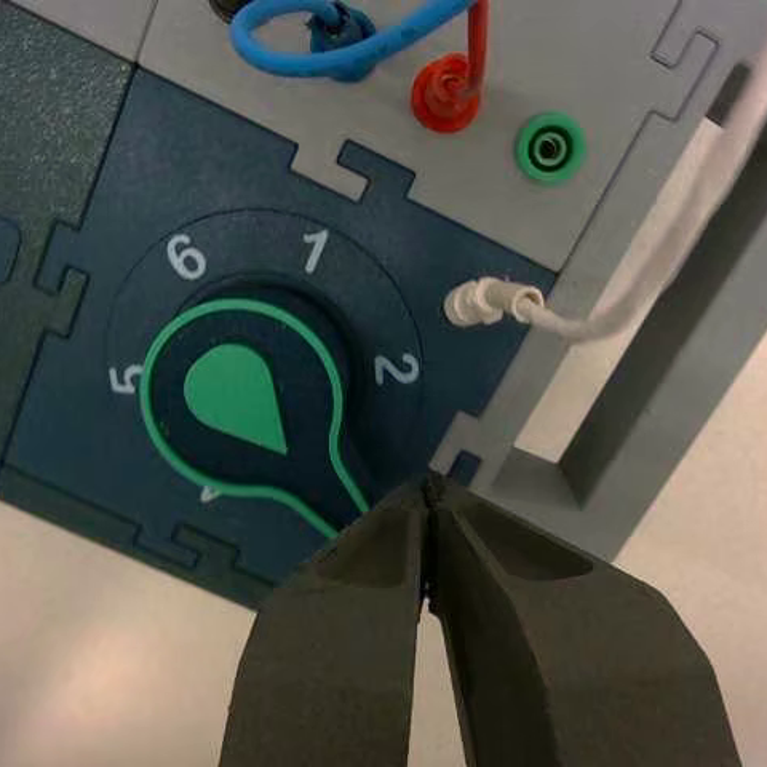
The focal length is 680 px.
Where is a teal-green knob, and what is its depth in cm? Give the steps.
Pixel: (237, 395)
Edge pixels: (231, 297), (259, 497)
Size in the image = sqrt((259 - 231)^2 + (497 - 297)^2) = 202 px
True size: about 4.2 cm
Depth = focal length * true size / size in the image = 680 * 4.2 / 202 = 14.1 cm
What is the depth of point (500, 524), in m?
0.109
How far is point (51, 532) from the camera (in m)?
0.270
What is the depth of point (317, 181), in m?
0.144
